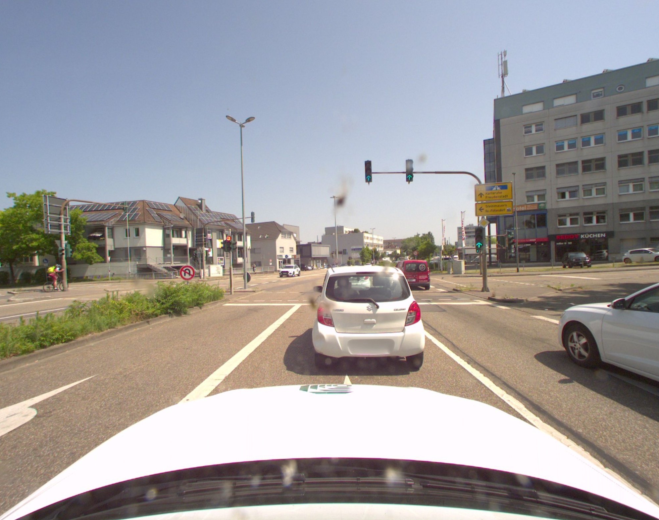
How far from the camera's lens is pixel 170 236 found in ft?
152

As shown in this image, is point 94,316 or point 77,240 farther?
point 77,240

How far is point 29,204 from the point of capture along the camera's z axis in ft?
120

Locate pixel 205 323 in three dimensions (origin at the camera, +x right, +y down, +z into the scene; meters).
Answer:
(-3.39, 1.70, 8.62)

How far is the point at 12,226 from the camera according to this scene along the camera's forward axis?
37.0 meters

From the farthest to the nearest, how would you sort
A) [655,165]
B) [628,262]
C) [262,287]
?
[655,165], [628,262], [262,287]

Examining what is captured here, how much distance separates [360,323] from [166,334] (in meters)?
5.04

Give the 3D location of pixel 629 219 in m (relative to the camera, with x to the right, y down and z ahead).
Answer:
(35.41, -4.75, 39.20)

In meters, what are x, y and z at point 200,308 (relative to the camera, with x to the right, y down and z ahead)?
(-4.83, 1.77, 11.76)

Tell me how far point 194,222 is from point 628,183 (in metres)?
58.6

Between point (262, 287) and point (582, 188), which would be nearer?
point (262, 287)

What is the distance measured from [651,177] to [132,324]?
53.0m

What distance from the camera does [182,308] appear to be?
988 cm

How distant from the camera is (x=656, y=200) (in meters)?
38.0

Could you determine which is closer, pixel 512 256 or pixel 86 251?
pixel 86 251

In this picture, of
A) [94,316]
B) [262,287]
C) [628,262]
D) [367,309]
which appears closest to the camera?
[367,309]

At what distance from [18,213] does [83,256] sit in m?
7.87

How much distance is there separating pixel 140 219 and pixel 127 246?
4.23m

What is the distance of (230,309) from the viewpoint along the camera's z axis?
11.6 metres

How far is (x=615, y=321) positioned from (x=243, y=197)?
18.1 m

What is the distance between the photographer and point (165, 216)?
47.6m

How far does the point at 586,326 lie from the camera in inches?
186

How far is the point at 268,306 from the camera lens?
39.7 feet
